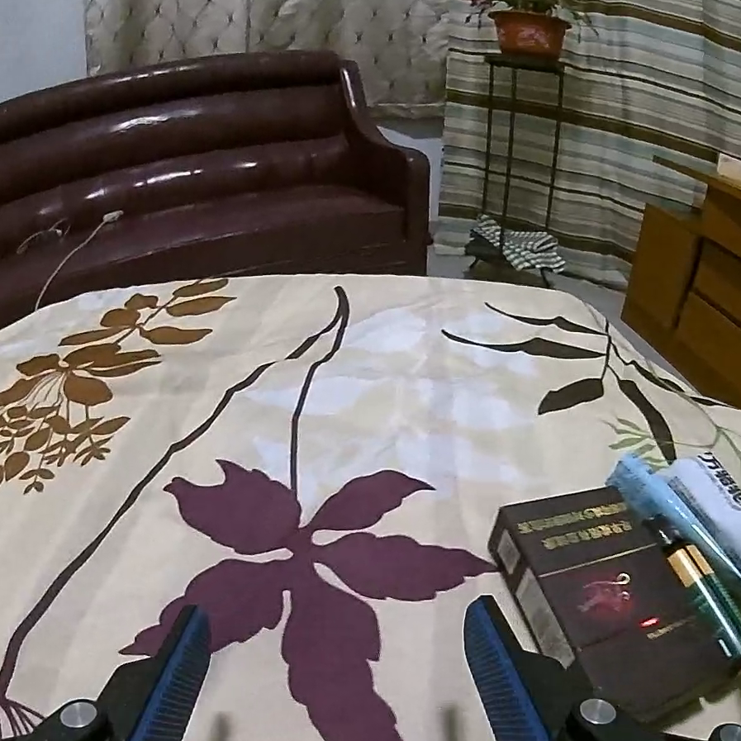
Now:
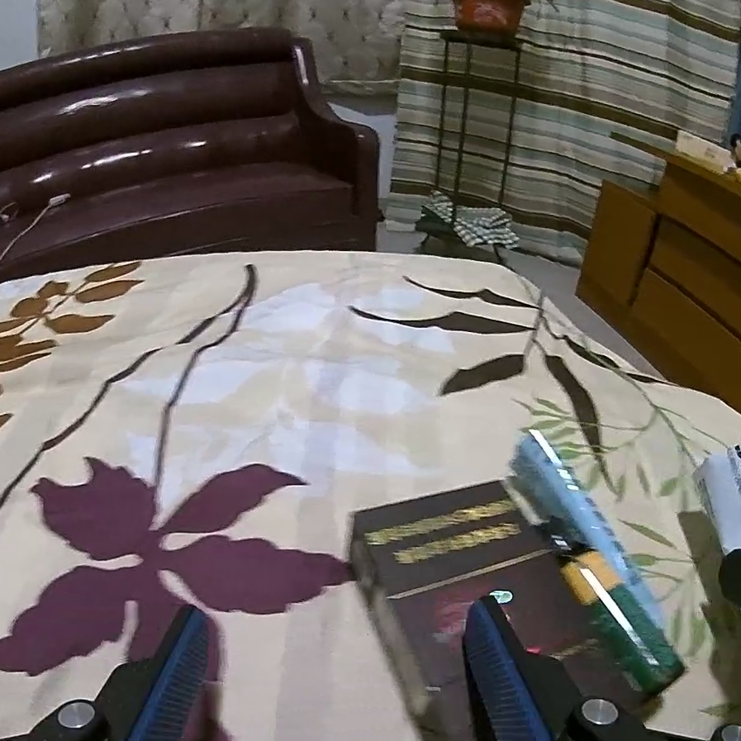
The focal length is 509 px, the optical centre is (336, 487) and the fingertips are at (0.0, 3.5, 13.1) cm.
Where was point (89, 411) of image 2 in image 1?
[213, 417]
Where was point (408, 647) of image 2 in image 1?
[553, 619]
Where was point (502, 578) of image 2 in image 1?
[624, 564]
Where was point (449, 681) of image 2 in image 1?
[588, 643]
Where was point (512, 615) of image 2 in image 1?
[634, 593]
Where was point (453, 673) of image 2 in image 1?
[589, 637]
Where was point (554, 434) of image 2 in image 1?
[637, 450]
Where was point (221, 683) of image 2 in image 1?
[378, 662]
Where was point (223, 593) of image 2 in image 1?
[374, 583]
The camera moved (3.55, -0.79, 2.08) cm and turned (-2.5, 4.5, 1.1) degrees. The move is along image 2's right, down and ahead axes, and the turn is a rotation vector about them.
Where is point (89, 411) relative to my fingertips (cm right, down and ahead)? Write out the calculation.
In image 1: (213, 417)
Lens distortion: too large to triangulate
Depth ≈ 21.9 cm
Right of the camera ≈ -11.7 cm
Down from the camera ≈ -3.6 cm
From the fingertips = (right, down, depth) − fingertips = (-11.7, -3.6, 21.9) − (0.0, 3.5, 13.1) = (-11.7, -7.1, 8.8) cm
If I closed now, would that point be between the fingertips? no
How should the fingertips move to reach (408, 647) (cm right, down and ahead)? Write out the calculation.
In image 1: (553, 619)
Lens distortion: too large to triangulate
Depth ≈ 12.5 cm
Right of the camera ≈ 1.8 cm
Down from the camera ≈ 4.1 cm
From the fingertips = (right, down, depth) − fingertips = (1.8, 4.1, 12.5) − (0.0, 3.5, 13.1) = (1.8, 0.6, -0.6) cm
If I closed now, would that point be between the fingertips? yes
